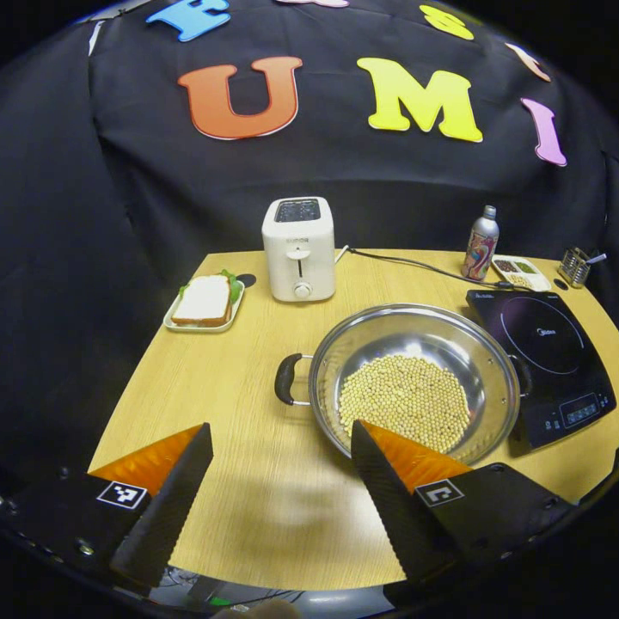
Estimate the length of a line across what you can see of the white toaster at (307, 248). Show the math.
Actual span ~ 11.5 cm
Edge pixels: (265, 251), (334, 247)
Apparent span = sqrt((334 - 265)**2 + (251 - 247)**2) = 69 px
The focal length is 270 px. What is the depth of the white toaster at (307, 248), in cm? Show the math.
Depth = focal length * actual span / apparent span = 270 * 11.5 / 69 = 45.0 cm
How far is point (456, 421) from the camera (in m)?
0.274
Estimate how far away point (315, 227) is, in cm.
43.7
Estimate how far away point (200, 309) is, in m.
0.476
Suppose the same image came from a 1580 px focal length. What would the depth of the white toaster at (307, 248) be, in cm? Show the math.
Depth = focal length * actual span / apparent span = 1580 * 11.5 / 69 = 263.3 cm
